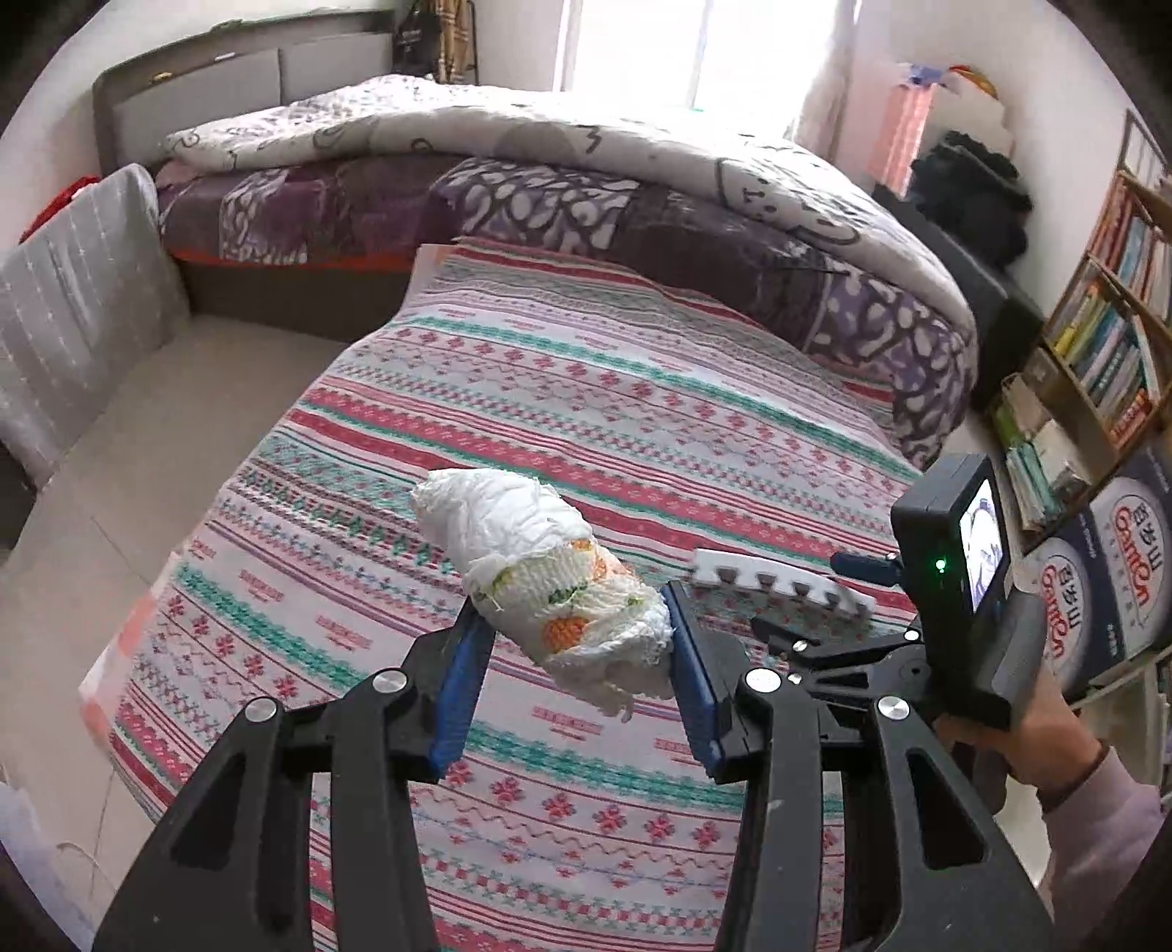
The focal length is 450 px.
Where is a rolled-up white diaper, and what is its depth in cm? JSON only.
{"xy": [535, 570], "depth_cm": 9.9}
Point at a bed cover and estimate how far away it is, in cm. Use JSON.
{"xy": [685, 428], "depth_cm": 36.1}
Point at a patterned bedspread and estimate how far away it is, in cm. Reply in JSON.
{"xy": [356, 213], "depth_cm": 53.6}
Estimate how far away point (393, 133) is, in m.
0.546
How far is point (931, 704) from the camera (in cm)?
13.4
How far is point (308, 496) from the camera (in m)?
0.287
